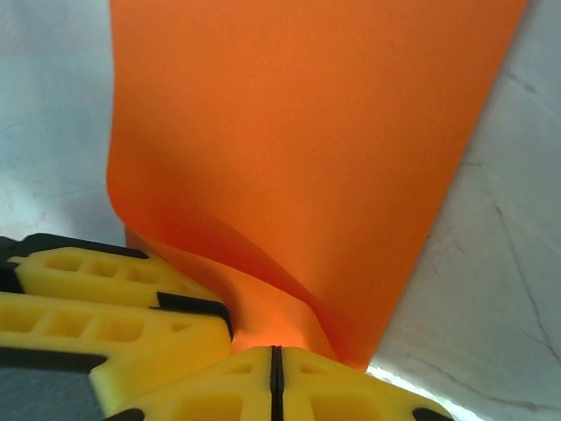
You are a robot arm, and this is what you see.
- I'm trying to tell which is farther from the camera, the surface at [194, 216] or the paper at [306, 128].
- The surface at [194, 216] lies farther out.
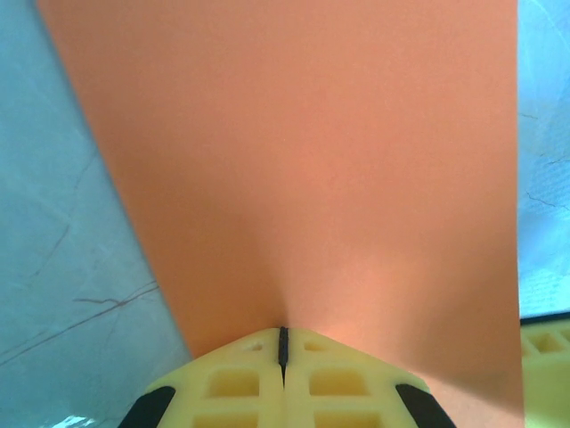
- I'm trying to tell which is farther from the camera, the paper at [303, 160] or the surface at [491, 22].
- The surface at [491, 22] lies farther out.
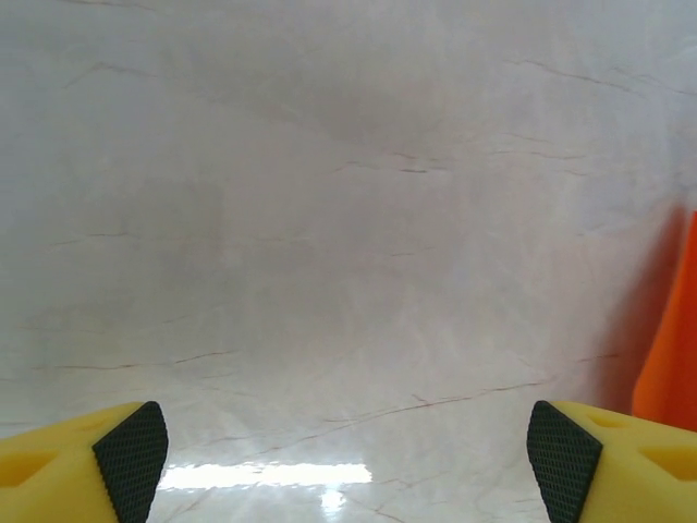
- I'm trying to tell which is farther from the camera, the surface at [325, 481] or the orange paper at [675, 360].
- The orange paper at [675, 360] lies farther out.
